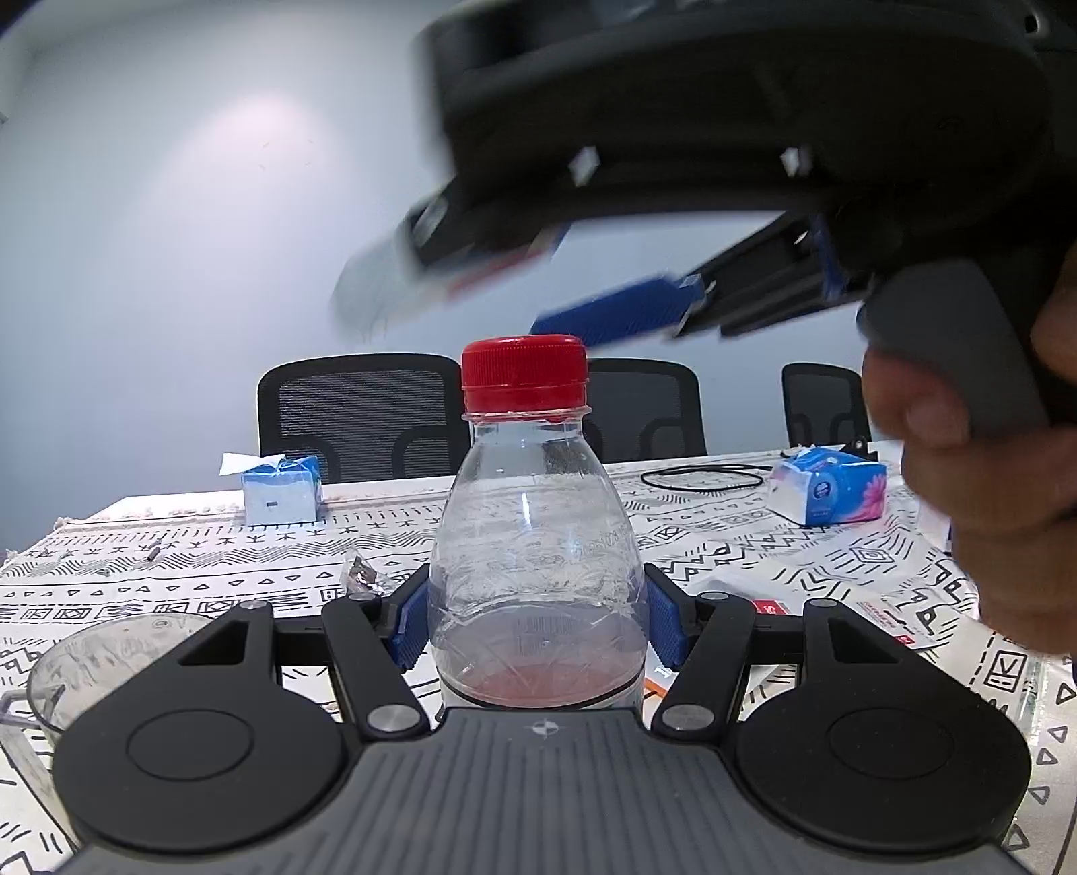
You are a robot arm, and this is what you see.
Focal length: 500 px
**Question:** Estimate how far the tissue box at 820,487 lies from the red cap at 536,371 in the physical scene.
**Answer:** 0.544 m.

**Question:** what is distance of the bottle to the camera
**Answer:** 0.107 m.

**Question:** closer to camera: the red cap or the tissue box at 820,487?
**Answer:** The red cap.

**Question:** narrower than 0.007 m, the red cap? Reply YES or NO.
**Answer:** NO.

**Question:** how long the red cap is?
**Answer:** 0.030 m.

